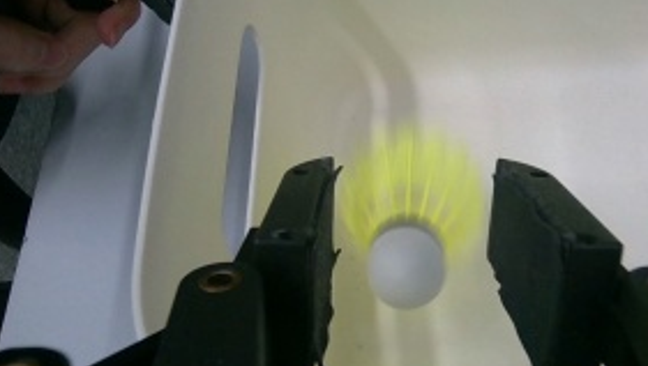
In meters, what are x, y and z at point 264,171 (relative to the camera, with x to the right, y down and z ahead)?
(-0.021, -0.004, 0.183)

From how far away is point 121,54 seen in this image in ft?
1.04

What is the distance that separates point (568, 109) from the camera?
252 mm

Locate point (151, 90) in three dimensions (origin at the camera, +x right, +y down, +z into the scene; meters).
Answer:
(-0.102, -0.055, 0.305)

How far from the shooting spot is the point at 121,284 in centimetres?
26.4

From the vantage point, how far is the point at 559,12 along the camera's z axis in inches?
9.16

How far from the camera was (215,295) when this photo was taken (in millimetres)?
68

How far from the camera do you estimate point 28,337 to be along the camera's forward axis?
0.26 meters

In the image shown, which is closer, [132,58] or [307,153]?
[307,153]

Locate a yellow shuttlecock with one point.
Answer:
(407, 265)

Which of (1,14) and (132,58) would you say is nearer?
(1,14)

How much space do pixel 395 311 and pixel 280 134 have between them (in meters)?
0.10

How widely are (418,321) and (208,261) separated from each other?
12.7 centimetres

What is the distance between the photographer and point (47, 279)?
10.74 inches

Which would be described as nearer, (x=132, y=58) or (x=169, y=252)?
(x=169, y=252)

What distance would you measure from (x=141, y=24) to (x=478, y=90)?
215mm

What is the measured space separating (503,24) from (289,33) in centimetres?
11.1

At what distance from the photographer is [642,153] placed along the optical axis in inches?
9.34
